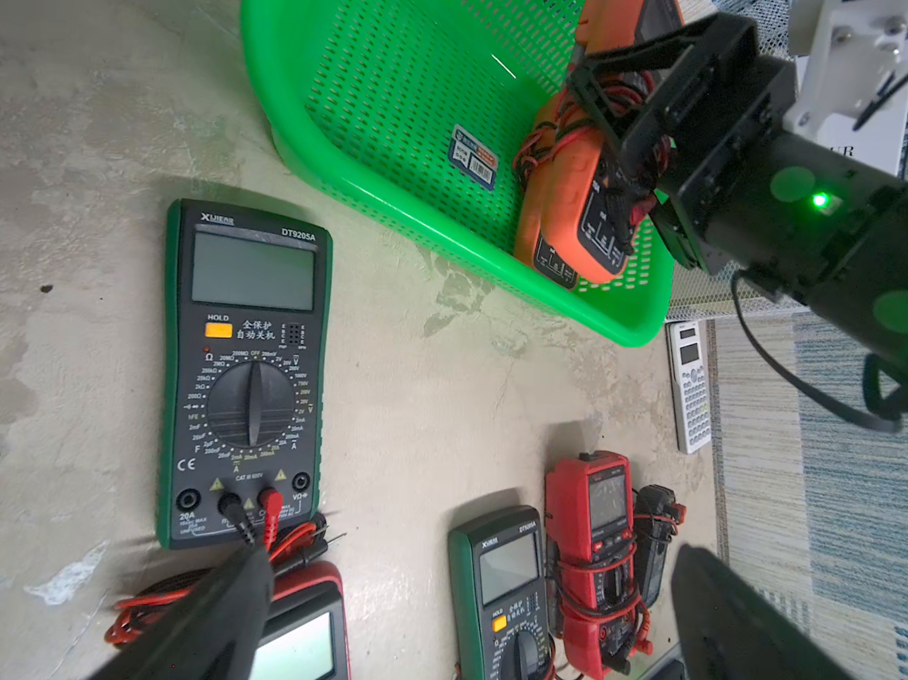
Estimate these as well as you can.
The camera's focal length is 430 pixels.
**Question:** A robot must accept the correct claim about distance to the camera. Which does it accept: the red multimeter at <589, 485> is nearer or the green multimeter at <247, 261> is nearer?
1. the green multimeter is nearer
2. the red multimeter is nearer
**Answer:** 1. the green multimeter is nearer

**Question:** Is the claim 'the red multimeter at <589, 485> is nearer the camera than the green multimeter at <247, 261>' true?
1. no
2. yes
**Answer:** 1. no

**Question:** Viewing this image upside down (turned, not mirrored), which side of the green multimeter at <247, 261> is the red multimeter at <589, 485> on, right or left?
1. right
2. left
**Answer:** 2. left

